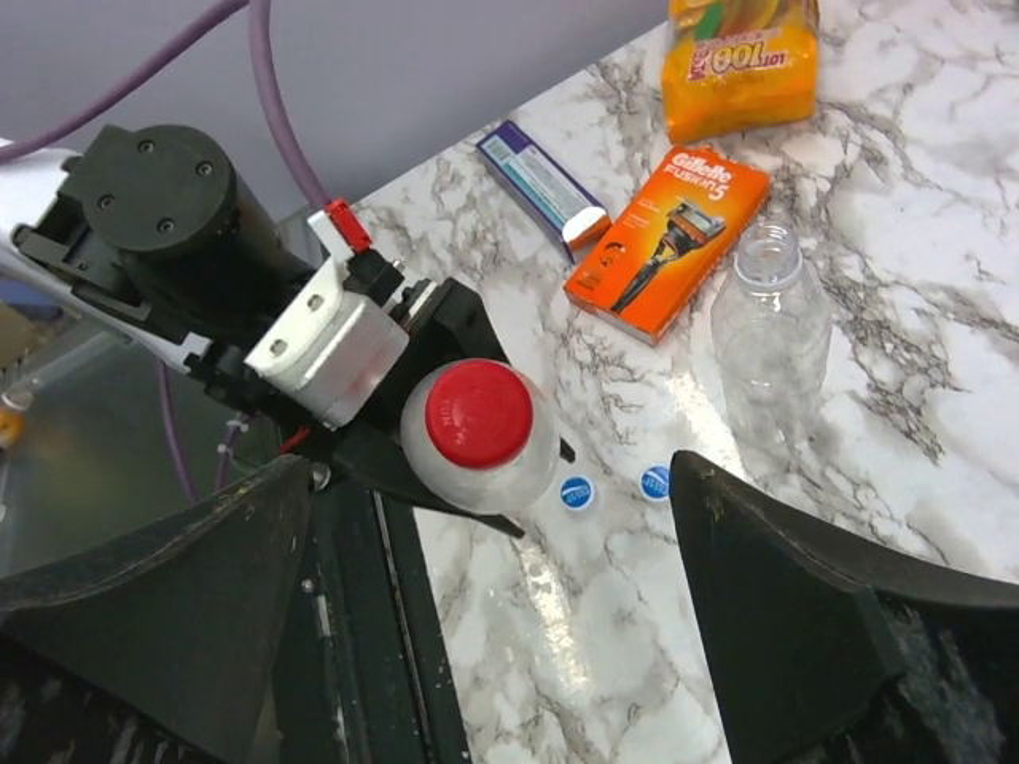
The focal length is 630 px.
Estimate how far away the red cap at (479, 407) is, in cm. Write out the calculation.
True size ≈ 3.1 cm
Endpoints: (479, 360), (479, 468)
Apparent size = 468 − 360 = 108 px
Distance from the camera = focal length × true size ÷ apparent size = 630 × 3.1 ÷ 108 = 18.1 cm
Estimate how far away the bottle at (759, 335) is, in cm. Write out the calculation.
True size ≈ 6.0 cm
Endpoints: (716, 344), (831, 321)
Apparent size = √((831 − 716)² + (344 − 321)²) = 117 px
Distance from the camera = focal length × true size ÷ apparent size = 630 × 6.0 ÷ 117 = 32.3 cm
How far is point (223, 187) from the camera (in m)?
0.233
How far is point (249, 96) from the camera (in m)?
0.671
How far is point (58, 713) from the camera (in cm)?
6.7
